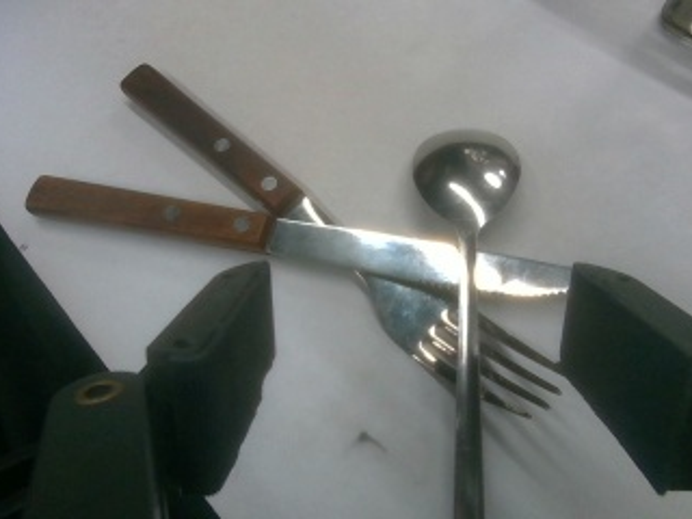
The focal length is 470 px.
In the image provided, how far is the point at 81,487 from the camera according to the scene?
5.1 centimetres

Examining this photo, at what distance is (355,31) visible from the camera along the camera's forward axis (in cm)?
20.5

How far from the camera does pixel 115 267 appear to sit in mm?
177

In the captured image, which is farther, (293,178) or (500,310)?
(293,178)

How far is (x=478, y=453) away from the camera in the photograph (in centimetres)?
13.2

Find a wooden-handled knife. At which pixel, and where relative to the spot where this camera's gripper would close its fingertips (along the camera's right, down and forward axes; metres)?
(275,232), offset (-0.040, -0.016, 0.051)

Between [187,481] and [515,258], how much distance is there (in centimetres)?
11.2

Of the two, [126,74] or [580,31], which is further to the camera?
[126,74]

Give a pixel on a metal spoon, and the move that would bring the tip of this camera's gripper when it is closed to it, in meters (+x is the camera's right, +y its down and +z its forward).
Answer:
(466, 204), offset (0.023, -0.024, 0.039)

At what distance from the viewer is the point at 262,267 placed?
0.096 meters

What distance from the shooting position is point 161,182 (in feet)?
0.618

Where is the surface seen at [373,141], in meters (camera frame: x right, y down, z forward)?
(0.011, -0.046, 0.181)

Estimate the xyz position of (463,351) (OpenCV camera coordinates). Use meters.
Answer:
(0.036, 0.028, 0.140)

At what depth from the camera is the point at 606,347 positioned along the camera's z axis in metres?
0.081

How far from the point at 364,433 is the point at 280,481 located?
2.8 centimetres

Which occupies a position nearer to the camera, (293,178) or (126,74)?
(293,178)

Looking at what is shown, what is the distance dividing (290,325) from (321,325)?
0.034 ft

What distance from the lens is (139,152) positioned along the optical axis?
0.644 feet

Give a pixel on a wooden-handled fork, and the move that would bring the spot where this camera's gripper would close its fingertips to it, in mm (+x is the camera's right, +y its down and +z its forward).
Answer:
(411, 312), offset (5, 10, 39)

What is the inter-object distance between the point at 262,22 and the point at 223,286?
0.170 m
